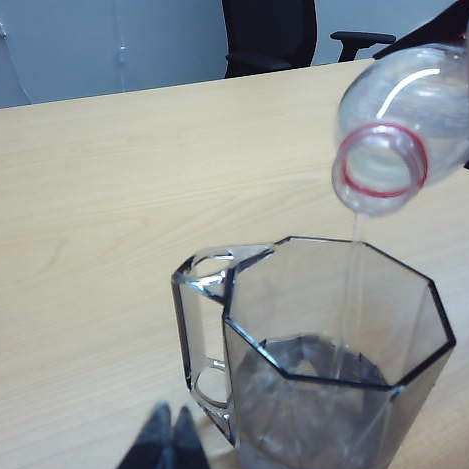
approach-axis distance from the gripper tips to the mug: 4 in
the mug L-R distance from jaws: right 3 in
